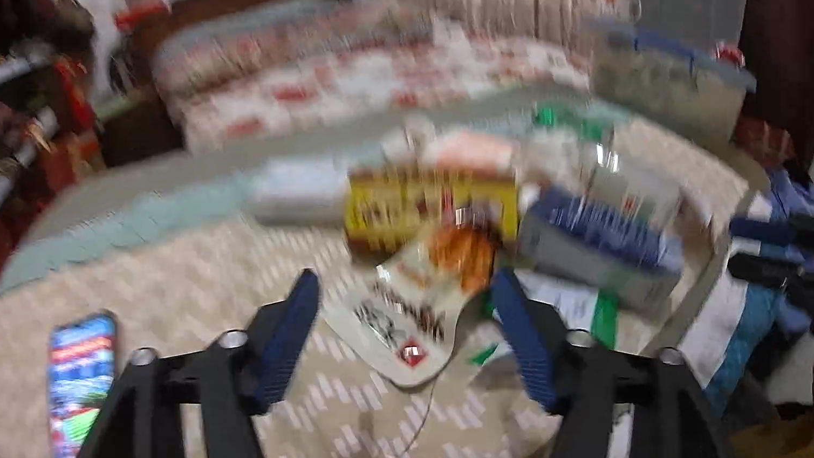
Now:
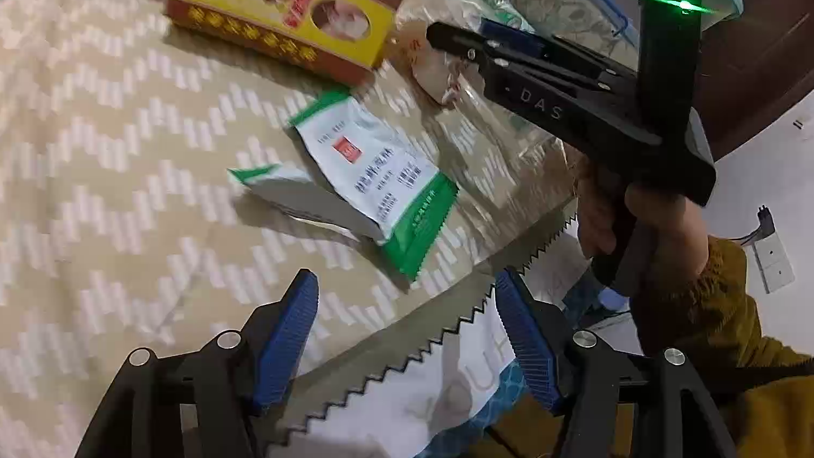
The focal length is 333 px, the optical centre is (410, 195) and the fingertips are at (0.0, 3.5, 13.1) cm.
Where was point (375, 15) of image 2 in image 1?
[502, 195]
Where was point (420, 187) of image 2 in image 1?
[590, 313]
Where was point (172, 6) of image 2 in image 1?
[351, 241]
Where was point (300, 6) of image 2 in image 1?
[447, 212]
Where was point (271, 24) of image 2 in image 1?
[432, 232]
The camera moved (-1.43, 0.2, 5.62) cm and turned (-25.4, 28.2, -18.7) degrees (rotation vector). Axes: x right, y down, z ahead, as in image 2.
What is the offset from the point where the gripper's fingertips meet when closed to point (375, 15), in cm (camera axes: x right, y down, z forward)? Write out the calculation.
In image 1: (502, 195)
Lens distortion: too large to triangulate
Depth ≈ 16.9 cm
Right of the camera ≈ -2.0 cm
Down from the camera ≈ -10.3 cm
From the fingertips = (right, down, depth) - fingertips = (-2.0, -10.3, 16.9) - (0.0, 3.5, 13.1) = (-2.0, -13.8, 3.8) cm
Between the fingers? no
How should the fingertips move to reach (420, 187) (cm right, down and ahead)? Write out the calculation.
In image 1: (590, 313)
Lens distortion: too large to triangulate
Depth ≈ 18.4 cm
Right of the camera = (x - centre x) · depth / focal length = (420 - 410) · 18.4 / 333 = 0.6 cm
Down from the camera = (y - centre y) · depth / focal length = (187 - 195) · 18.4 / 333 = -0.4 cm
From the fingertips = (right, down, depth) - fingertips = (0.6, -0.4, 18.4) - (0.0, 3.5, 13.1) = (0.6, -3.9, 5.3) cm
Between the fingers? no
